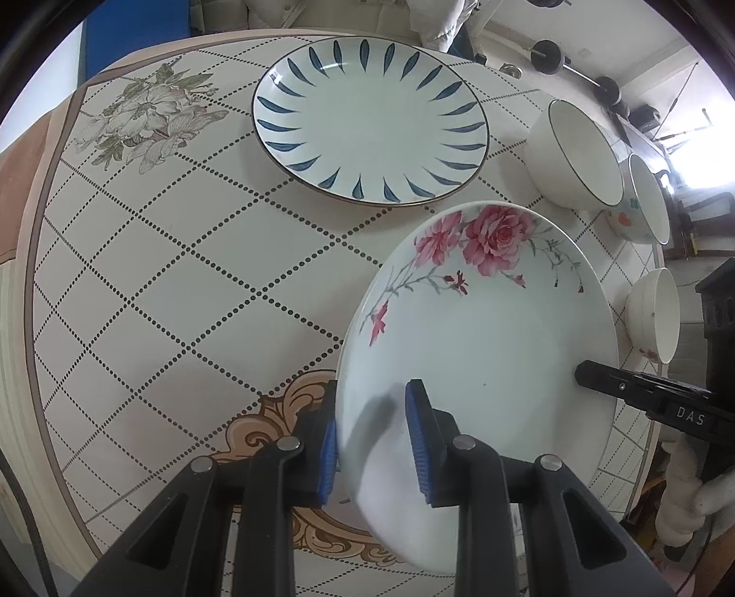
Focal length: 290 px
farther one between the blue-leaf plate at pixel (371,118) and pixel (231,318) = The blue-leaf plate at pixel (371,118)
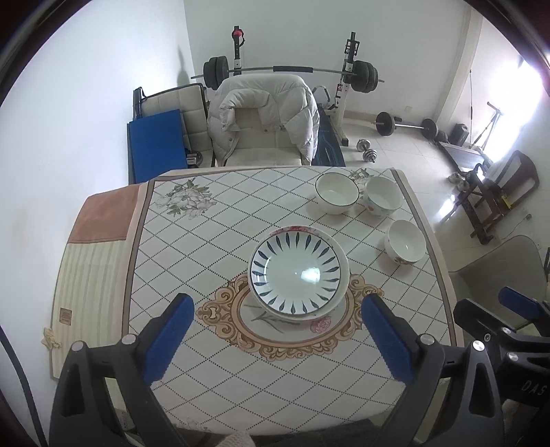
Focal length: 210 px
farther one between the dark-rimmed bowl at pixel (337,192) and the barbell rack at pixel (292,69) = The barbell rack
